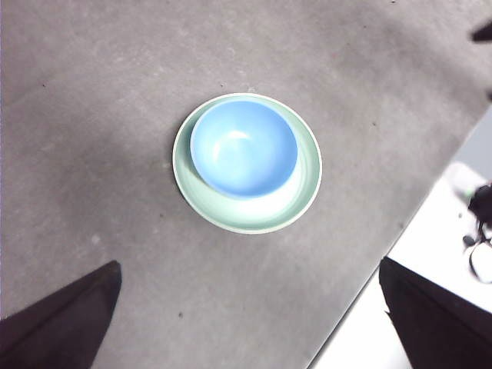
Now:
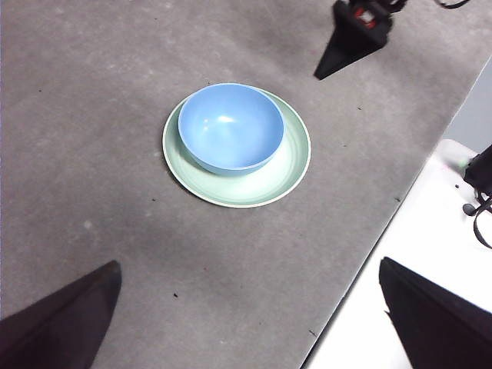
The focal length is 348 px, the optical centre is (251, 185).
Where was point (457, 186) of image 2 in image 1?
[460, 215]
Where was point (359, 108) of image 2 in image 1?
[374, 123]
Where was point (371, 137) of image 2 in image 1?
[383, 156]
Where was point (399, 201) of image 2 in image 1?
[402, 228]
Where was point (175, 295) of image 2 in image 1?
[180, 315]
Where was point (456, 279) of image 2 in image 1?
hidden
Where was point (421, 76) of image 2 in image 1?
[441, 89]
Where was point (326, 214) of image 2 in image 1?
[330, 239]
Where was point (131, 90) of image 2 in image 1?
[139, 89]
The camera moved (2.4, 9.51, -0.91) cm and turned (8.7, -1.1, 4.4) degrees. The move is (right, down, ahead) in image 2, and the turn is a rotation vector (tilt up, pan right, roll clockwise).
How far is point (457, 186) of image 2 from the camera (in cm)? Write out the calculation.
Same point in image 1: (460, 215)
Lens distortion: small
Corrected for the turn = (460, 215) rotated by (-8.7, 1.1, -4.4) degrees = (478, 253)
Parallax in y = 253 − 186 = 67 px
Pixels from centre = 253 − 185 = 68 px
Depth = (focal length × move down − pixels from centre × move ahead) / parallax = (348 × 9.51 − 68 × (-0.91)) / 67 = (3309.48 − (-61.88)) / 67 = 3371.36 / 67 = 50.3 cm
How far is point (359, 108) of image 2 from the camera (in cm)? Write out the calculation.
Same point in image 1: (374, 123)
Lens distortion: small
Corrected for the turn = (374, 123) rotated by (-8.7, 1.1, -4.4) degrees = (376, 167)
Parallax in y = 167 − 108 = 59 px
Pixels from centre = 167 − 185 = -18 px
Depth = (focal length × move down − pixels from centre × move ahead) / parallax = (348 × 9.51 − (-18) × (-0.91)) / 59 = (3309.48 − 16.38) / 59 = 3293.1 / 59 = 55.8 cm
